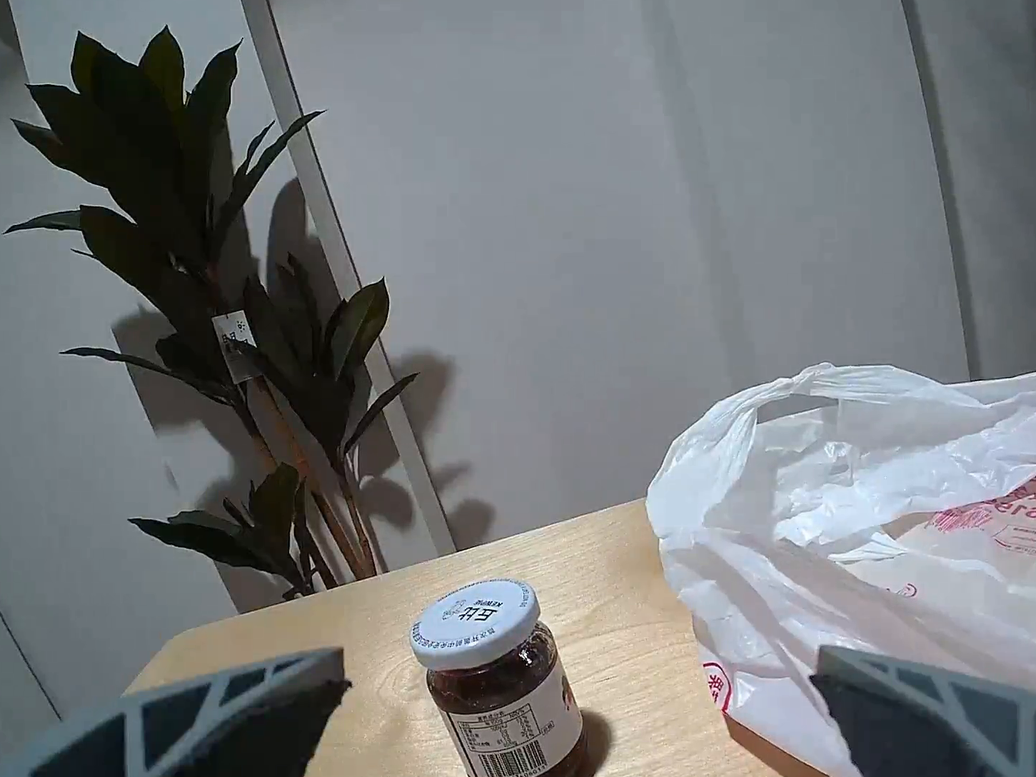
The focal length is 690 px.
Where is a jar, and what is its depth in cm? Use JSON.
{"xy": [502, 696], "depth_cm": 27.5}
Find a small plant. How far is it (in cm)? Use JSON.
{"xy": [146, 140], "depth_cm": 102.4}
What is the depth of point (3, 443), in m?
1.590
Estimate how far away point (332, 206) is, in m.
1.517
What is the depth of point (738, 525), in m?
0.354
